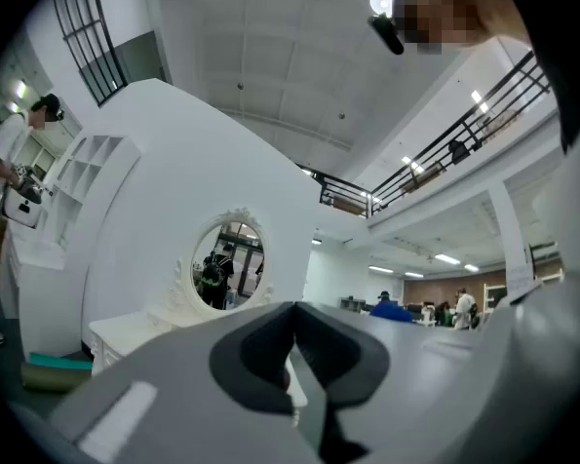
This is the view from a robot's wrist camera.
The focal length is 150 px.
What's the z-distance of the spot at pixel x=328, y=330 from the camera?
0.07 metres
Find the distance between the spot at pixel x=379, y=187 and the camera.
3.15 metres
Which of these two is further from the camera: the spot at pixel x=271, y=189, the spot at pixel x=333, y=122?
the spot at pixel x=333, y=122
